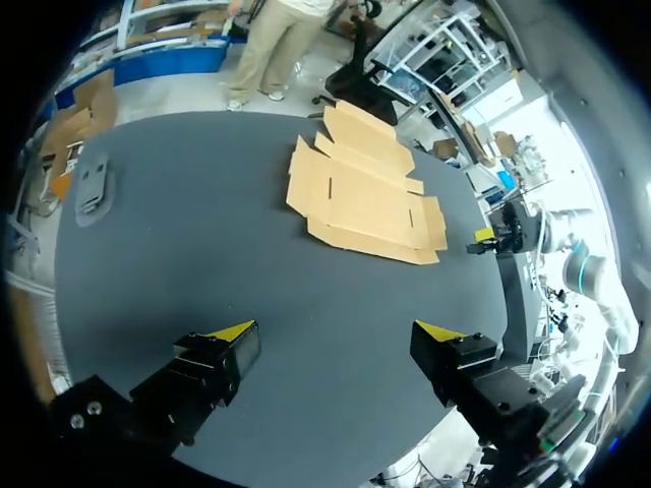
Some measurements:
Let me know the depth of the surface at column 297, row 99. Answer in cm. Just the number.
146.9
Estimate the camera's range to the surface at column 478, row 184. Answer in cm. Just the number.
298.2
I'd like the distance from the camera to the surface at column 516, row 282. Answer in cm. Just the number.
90.8
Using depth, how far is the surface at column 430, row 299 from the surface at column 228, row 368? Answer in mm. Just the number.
406
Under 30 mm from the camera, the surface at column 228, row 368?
no
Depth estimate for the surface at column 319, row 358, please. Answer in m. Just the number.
0.255
